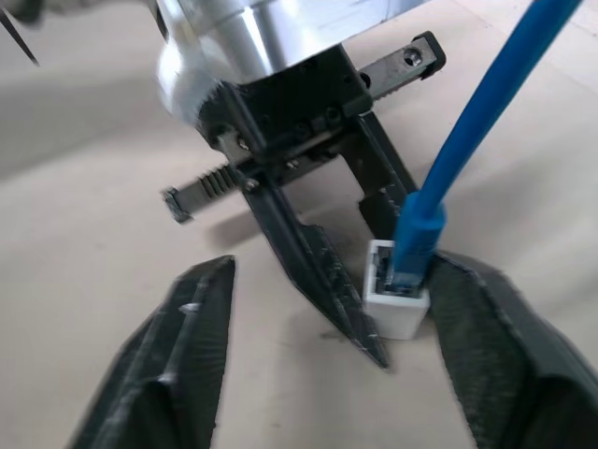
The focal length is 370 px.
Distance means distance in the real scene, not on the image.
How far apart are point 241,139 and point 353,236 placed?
57 millimetres

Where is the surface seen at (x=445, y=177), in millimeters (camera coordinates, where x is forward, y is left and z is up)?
(72, -30, 9)

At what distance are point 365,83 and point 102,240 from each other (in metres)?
0.12

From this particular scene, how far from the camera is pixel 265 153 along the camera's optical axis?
0.10 metres

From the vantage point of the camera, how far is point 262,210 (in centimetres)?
11.4

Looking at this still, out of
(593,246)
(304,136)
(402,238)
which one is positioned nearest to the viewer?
(402,238)

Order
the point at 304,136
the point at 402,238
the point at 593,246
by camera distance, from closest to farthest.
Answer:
1. the point at 402,238
2. the point at 304,136
3. the point at 593,246

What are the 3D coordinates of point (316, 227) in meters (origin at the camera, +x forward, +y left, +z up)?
(0.116, -0.007, -0.001)

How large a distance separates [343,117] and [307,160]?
0.93 inches

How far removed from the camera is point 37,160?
181 mm

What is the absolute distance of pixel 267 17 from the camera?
56mm

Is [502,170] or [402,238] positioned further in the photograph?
[502,170]

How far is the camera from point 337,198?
148mm

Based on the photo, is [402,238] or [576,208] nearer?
[402,238]

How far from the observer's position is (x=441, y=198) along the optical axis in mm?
77

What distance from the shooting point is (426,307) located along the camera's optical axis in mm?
99

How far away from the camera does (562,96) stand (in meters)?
0.17

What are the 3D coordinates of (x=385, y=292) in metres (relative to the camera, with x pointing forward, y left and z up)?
(0.106, -0.026, -0.019)

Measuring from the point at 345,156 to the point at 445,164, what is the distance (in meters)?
0.07

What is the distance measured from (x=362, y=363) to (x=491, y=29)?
19.7 cm

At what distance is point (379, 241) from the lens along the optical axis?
0.368ft

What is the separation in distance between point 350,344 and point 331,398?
0.02 meters

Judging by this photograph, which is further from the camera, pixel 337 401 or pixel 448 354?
pixel 337 401
